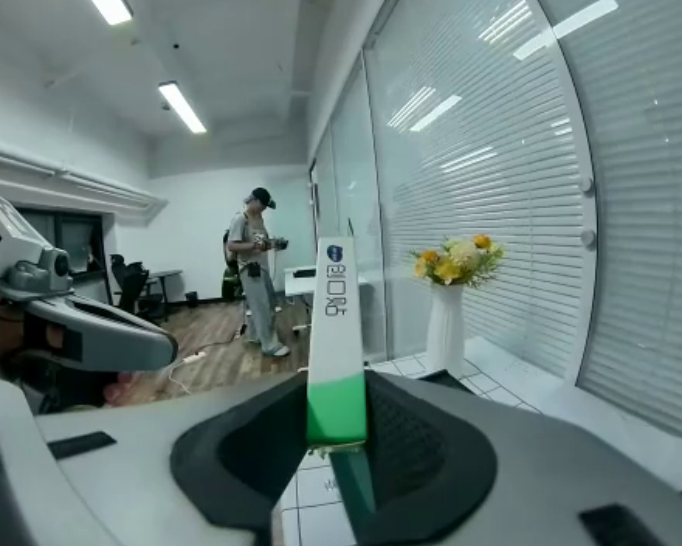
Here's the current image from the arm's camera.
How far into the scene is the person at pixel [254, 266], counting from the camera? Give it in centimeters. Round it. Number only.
208
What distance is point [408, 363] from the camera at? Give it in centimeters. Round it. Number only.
61
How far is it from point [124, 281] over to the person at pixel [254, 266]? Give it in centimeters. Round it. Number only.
168
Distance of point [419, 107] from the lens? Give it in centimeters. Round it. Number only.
83
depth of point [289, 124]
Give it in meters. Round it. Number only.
3.88
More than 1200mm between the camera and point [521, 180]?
No
